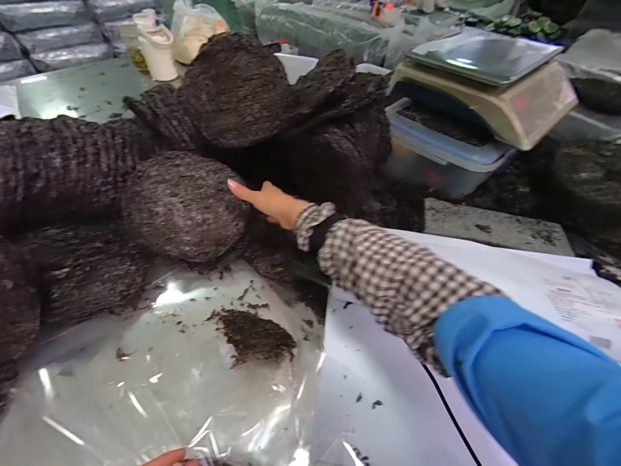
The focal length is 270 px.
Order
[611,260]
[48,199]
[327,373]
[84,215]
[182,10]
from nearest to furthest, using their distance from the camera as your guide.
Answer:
[327,373] < [48,199] < [84,215] < [611,260] < [182,10]

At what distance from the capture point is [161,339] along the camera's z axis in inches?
17.31

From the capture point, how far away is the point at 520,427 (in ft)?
0.65

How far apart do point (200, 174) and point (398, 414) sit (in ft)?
1.68

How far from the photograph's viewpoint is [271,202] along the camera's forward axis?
1.387 ft

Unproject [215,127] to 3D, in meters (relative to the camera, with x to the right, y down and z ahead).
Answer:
(-0.182, -0.203, 0.524)

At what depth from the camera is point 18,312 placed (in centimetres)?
36.6

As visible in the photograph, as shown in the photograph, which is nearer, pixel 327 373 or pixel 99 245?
pixel 327 373

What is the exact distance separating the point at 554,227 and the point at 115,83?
1.52 metres

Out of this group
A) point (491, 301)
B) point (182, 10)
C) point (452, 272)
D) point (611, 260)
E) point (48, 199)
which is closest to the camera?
point (491, 301)

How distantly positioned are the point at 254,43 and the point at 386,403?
646 millimetres

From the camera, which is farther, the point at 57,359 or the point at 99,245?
the point at 99,245

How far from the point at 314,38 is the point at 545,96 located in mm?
947

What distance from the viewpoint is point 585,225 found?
0.62m

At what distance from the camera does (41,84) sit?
3.431ft

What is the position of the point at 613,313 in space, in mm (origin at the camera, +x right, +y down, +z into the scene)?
(501, 133, 450)

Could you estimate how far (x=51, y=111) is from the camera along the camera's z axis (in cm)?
90.7

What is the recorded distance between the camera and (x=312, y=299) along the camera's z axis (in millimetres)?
518

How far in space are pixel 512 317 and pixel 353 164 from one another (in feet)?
1.23

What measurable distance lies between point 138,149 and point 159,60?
759 mm

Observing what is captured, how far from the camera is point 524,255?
52.4 centimetres

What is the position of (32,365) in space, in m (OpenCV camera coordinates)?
(-0.409, 0.195, 0.401)

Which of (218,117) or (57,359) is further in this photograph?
(218,117)
